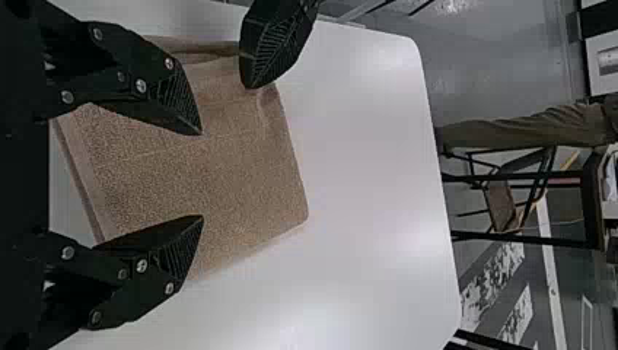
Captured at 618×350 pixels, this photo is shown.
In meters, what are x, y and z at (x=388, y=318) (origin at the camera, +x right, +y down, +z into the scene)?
(0.115, 0.224, 0.487)

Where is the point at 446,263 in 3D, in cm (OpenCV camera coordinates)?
(26.6, 17.9, 63.0)

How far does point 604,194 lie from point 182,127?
1.772 m

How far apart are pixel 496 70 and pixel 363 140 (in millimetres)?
3775

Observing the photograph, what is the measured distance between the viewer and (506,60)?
3786 millimetres

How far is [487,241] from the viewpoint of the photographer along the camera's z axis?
9.802ft

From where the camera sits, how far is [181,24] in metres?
0.306

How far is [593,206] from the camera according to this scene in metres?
1.302

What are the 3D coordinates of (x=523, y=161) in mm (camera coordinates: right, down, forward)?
(1390, -83, 2076)

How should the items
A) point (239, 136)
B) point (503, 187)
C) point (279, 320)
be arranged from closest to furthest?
point (239, 136)
point (279, 320)
point (503, 187)

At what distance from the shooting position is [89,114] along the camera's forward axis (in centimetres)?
22.3

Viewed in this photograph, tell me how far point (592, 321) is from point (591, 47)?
5785 millimetres

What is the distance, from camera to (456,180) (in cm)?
173.0

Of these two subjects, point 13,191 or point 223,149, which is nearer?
point 13,191

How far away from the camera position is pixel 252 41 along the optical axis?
25.3 centimetres

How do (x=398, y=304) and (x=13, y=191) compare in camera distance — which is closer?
(x=13, y=191)

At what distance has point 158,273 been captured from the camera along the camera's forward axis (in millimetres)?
145

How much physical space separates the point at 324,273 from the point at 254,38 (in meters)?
0.286

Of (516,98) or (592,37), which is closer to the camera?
(516,98)

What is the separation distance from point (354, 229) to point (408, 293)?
0.178 m

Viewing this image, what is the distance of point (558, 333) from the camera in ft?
14.942

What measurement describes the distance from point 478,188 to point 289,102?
2.846 meters

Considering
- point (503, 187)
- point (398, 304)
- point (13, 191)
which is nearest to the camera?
point (13, 191)
